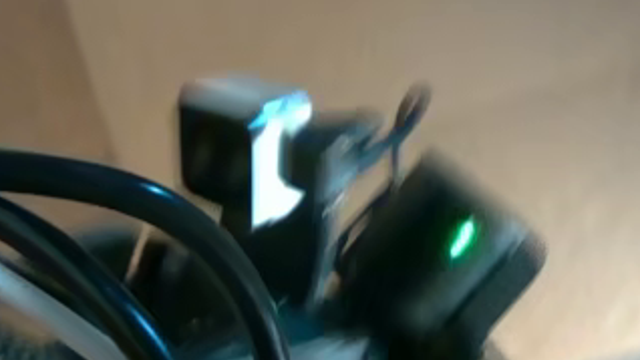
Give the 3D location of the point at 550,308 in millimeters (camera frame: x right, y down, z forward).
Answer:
(324, 183, 920)

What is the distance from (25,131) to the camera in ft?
2.22

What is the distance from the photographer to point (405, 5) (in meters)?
0.88

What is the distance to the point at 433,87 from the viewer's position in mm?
891

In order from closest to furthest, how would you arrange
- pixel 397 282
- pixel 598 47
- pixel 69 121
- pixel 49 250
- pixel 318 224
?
1. pixel 49 250
2. pixel 318 224
3. pixel 397 282
4. pixel 69 121
5. pixel 598 47

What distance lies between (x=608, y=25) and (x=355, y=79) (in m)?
0.33

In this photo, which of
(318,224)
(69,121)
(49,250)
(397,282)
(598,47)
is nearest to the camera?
(49,250)

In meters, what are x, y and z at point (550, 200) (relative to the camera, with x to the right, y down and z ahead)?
(0.313, 0.029, 0.904)

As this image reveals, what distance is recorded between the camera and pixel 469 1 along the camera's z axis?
2.880 feet

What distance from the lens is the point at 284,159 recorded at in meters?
0.22

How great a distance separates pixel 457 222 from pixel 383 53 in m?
0.65

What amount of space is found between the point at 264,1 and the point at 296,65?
0.303 feet

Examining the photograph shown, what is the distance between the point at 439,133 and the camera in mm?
897

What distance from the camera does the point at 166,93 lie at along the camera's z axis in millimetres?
898

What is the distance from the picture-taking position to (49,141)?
721 mm

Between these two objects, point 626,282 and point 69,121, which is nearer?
point 69,121

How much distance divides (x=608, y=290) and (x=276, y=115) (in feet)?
2.75

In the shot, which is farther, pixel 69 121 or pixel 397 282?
pixel 69 121

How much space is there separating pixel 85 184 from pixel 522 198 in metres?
0.88

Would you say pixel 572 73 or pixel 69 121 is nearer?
pixel 69 121

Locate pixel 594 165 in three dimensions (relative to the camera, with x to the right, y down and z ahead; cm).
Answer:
(36.9, -1.7, 89.8)

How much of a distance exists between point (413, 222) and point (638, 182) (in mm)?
742

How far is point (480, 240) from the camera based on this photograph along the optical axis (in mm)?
264
